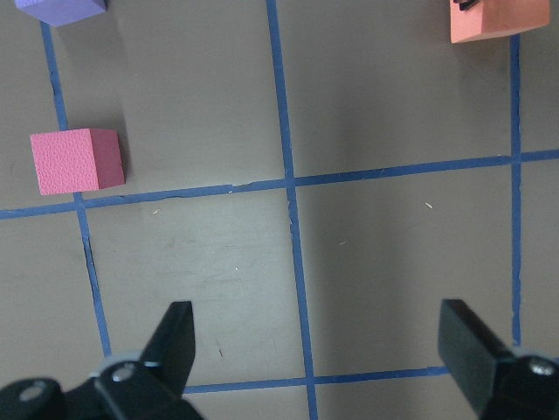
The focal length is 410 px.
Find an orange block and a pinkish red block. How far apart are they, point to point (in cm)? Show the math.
Orange block: at (492, 17), depth: about 35.0 cm
Pinkish red block: at (76, 161), depth: about 38.9 cm
Offset across the image: about 39.6 cm
Depth offset = 38.9 - 35.0 = 3.9 cm
Total distance = sqrt(offset across the image^2 + depth offset^2) = sqrt(39.6^2 + 3.9^2) = 39.8 cm
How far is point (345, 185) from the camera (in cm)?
44.2
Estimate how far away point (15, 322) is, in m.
0.49
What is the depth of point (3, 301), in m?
0.48
